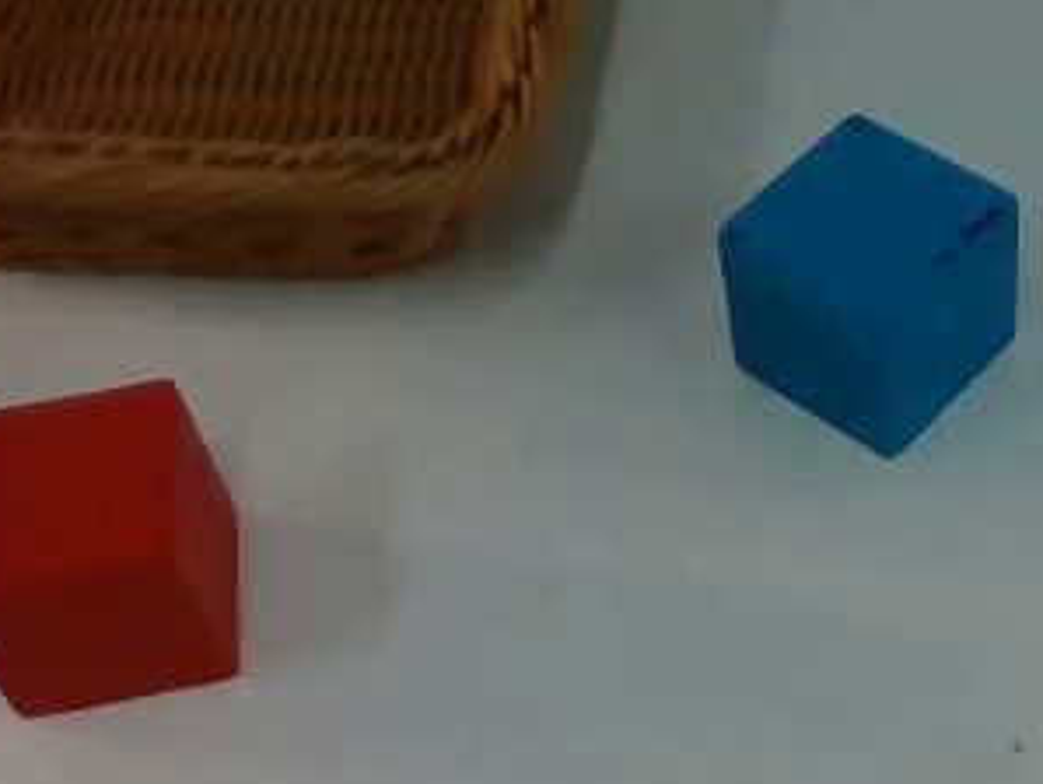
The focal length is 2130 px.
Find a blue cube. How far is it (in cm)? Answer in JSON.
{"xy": [873, 281], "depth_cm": 46.7}
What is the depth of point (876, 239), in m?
0.47
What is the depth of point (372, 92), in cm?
57.4
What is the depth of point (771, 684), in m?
0.46
